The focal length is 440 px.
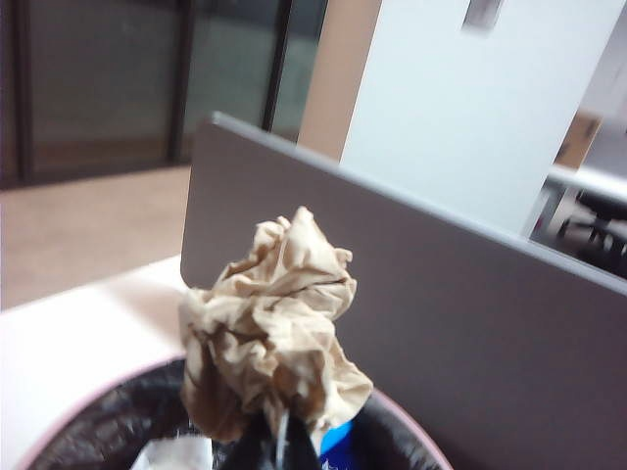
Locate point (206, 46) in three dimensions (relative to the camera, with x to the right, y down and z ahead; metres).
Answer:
(-0.824, -1.365, 3.263)

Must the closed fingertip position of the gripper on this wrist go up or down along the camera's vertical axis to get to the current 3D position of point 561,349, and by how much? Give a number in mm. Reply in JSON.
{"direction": "down", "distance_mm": 80}

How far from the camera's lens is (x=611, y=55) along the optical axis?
3.007 metres

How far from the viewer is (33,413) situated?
0.540 metres

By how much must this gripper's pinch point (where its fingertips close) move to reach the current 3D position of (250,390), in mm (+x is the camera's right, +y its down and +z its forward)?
(-7, -2, 4)

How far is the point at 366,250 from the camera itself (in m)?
0.558

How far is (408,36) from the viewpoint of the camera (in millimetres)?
1664

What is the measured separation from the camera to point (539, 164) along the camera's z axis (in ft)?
6.489

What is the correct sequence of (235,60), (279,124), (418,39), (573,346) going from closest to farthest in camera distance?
(573,346) → (418,39) → (235,60) → (279,124)

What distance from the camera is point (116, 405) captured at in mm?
271

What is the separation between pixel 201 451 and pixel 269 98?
13.100 ft

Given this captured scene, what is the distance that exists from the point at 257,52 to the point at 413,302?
3.571m

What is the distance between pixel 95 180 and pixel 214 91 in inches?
45.22

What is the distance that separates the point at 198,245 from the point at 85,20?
98.05 inches

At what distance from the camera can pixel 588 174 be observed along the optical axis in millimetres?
3059

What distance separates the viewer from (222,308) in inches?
4.37

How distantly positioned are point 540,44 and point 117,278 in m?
1.708

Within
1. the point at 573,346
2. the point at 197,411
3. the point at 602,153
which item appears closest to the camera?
the point at 197,411

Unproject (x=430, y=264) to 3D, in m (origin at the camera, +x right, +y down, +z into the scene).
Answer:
(0.128, 0.036, 0.513)

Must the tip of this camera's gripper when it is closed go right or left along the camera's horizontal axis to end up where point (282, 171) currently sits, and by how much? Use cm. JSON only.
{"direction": "left", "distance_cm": 4.1}

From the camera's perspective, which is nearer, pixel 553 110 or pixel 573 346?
pixel 573 346

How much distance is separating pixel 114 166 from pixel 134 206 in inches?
22.20

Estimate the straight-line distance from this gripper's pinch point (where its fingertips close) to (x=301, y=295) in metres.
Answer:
0.030

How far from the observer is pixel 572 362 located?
1.478ft

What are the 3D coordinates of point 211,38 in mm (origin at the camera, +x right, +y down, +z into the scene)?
(-790, -1427, 3273)

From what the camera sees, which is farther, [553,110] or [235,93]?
[235,93]

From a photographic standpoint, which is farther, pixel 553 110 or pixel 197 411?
pixel 553 110
